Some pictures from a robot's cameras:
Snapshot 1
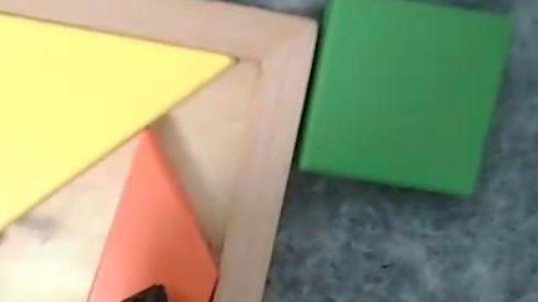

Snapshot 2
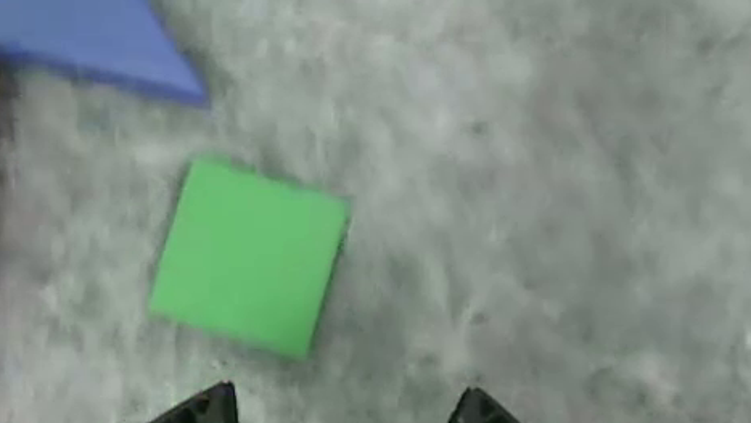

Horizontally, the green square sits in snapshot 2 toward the left.
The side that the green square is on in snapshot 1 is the right.
